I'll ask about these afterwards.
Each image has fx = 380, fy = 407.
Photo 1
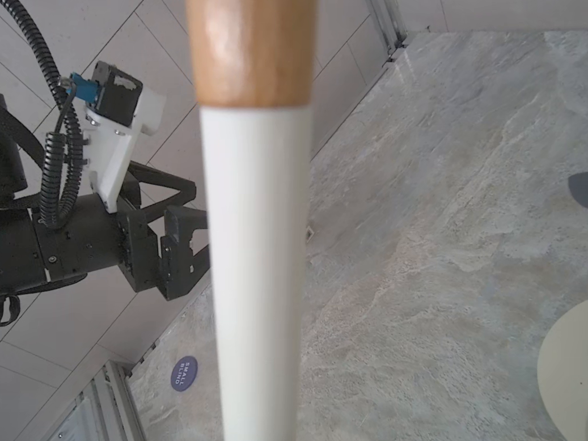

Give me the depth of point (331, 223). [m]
0.544 meters
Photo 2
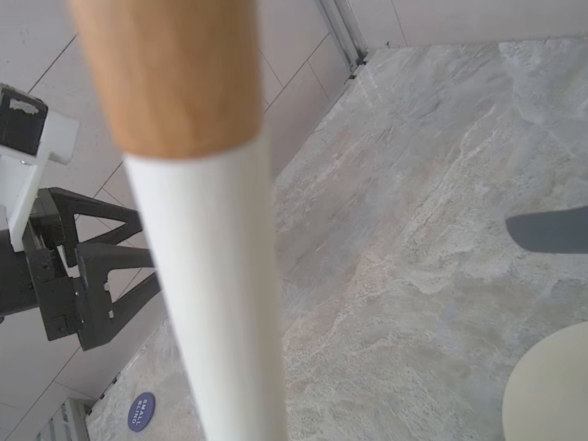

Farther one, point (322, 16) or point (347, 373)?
point (322, 16)
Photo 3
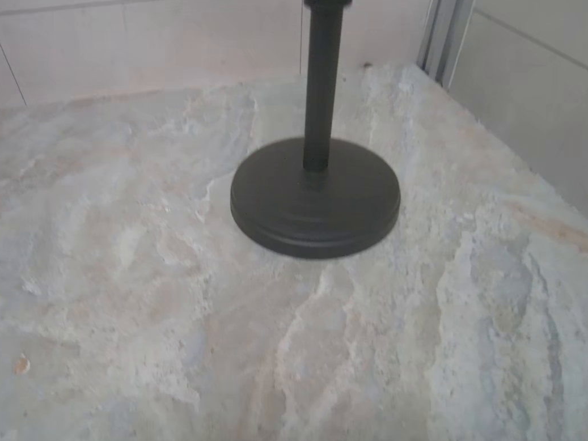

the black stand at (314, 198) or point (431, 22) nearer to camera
the black stand at (314, 198)
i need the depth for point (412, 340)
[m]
0.196 meters
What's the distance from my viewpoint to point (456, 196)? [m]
0.283 meters
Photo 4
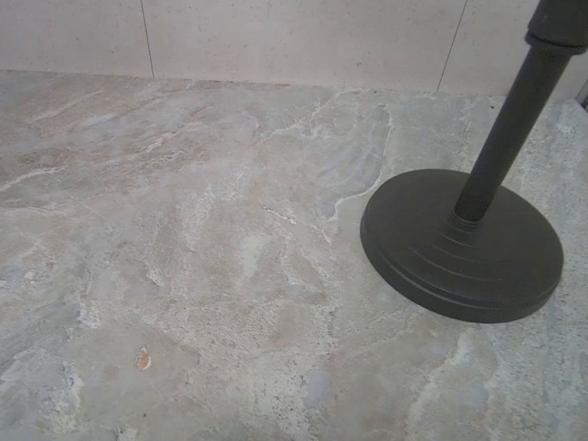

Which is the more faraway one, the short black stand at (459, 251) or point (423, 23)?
point (423, 23)
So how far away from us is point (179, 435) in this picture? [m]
0.159 meters
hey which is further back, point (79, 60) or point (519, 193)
point (79, 60)
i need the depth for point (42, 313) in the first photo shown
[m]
0.552 meters
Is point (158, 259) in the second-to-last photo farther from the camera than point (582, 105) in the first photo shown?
no
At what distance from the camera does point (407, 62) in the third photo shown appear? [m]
0.461 meters
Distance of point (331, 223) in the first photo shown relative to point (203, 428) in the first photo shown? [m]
0.305 meters
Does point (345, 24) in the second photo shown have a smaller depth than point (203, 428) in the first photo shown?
no
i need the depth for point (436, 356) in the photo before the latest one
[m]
0.190 meters
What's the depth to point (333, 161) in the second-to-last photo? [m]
0.278 meters
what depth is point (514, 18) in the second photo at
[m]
0.495 meters
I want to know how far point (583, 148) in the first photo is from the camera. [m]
0.417 meters
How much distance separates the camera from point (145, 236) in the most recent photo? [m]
0.245 meters
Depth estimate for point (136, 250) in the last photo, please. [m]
0.236 meters
